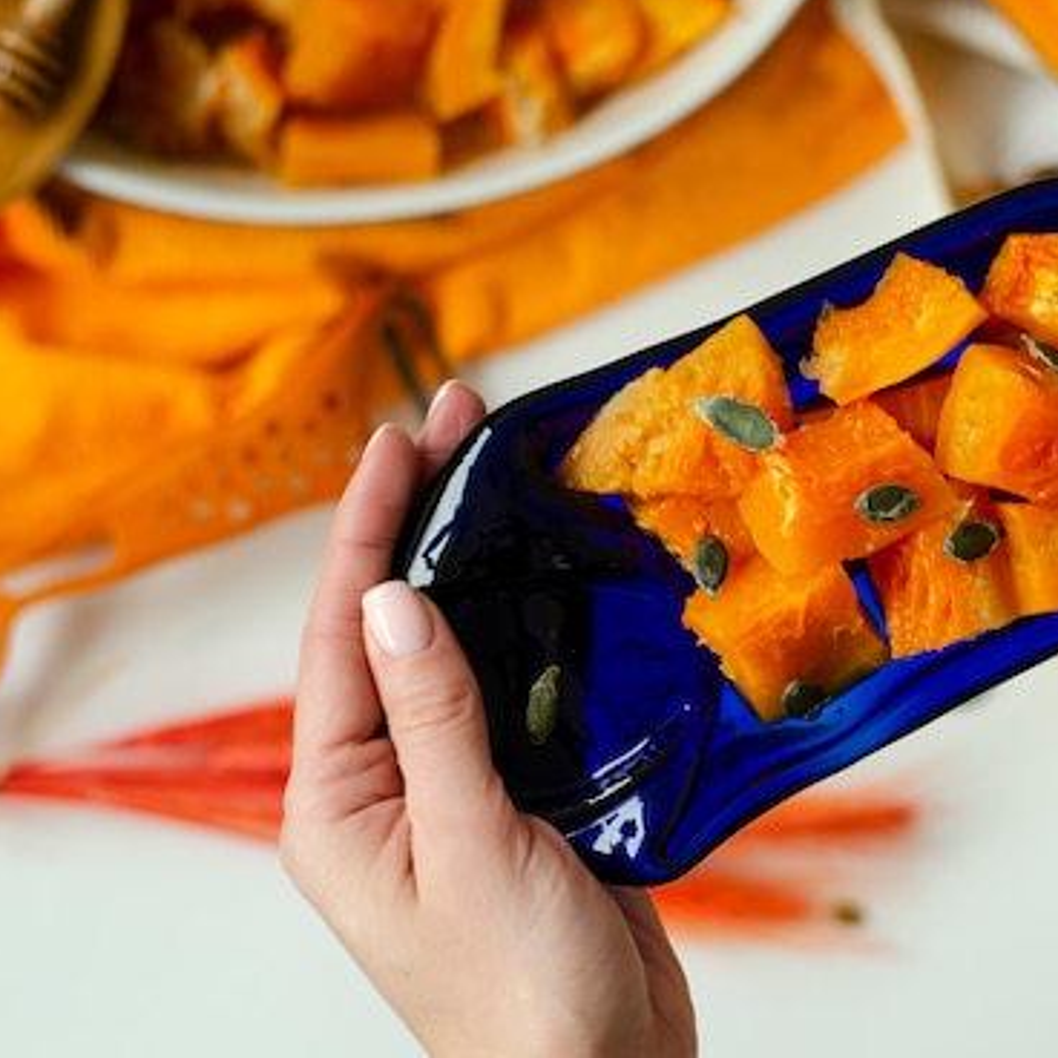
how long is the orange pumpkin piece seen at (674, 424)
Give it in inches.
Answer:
close to 2.0 in
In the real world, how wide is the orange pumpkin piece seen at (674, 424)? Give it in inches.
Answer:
I'd put it at 1.2 in.
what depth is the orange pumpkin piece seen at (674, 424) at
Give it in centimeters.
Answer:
Maybe 55.5 cm.
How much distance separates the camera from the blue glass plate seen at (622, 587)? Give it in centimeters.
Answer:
Its depth is about 56.2 cm.
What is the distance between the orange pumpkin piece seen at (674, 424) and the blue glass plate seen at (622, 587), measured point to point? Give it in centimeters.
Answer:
Looks like 3.6 cm.
